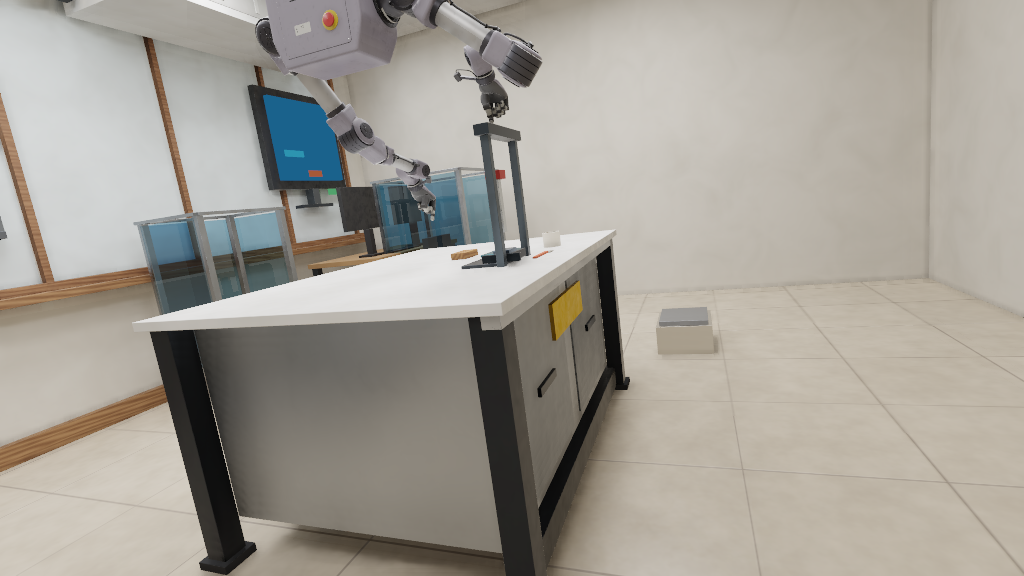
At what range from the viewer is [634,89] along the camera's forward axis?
15.073 feet

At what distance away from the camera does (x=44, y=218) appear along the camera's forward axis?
9.555ft

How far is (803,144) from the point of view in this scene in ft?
13.87

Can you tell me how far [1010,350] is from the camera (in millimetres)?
2505

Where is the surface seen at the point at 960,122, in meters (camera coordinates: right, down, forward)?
(3.167, -1.169, 3.480)

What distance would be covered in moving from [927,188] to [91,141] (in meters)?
6.13

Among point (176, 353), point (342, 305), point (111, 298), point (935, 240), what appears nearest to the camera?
point (342, 305)

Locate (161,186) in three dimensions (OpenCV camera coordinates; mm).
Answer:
(-2535, -734, 3564)

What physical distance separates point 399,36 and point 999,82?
4.97 m

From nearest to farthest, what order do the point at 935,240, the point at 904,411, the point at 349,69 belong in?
the point at 349,69, the point at 904,411, the point at 935,240

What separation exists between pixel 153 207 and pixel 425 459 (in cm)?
332.9

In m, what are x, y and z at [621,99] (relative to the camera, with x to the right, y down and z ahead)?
(1.033, -1.779, 4.650)

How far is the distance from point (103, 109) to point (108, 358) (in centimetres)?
163.3

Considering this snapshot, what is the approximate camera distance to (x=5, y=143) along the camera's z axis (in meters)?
2.75

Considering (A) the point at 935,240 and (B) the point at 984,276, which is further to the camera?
(A) the point at 935,240

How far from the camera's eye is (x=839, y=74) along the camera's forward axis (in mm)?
4046

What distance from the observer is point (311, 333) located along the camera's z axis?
1391mm

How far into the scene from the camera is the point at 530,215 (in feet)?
17.00

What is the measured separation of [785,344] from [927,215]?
2.22 metres

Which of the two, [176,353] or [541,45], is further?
[541,45]

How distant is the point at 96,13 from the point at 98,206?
46.78 inches

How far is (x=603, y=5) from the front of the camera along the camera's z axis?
4.54 metres

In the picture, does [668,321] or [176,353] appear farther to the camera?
[668,321]
